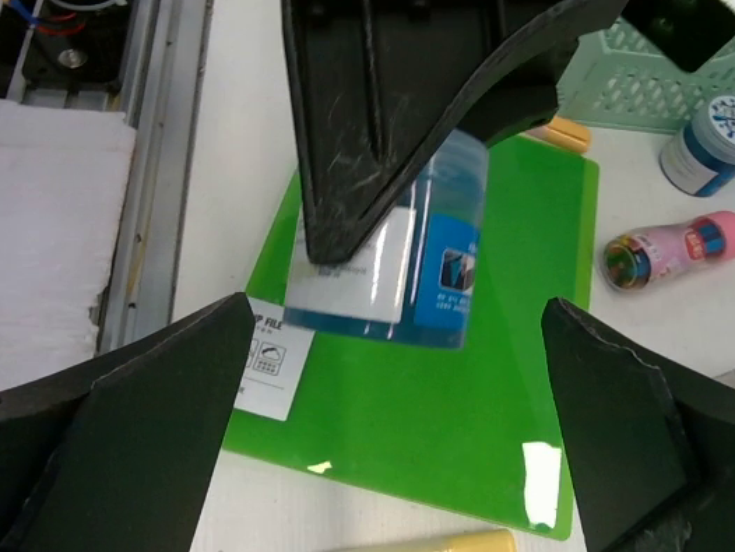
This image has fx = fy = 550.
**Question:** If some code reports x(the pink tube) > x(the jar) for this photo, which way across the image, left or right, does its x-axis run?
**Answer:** Right

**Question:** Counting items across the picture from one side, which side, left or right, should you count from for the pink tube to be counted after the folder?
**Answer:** Left

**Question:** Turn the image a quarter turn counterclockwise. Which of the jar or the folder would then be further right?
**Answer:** The folder

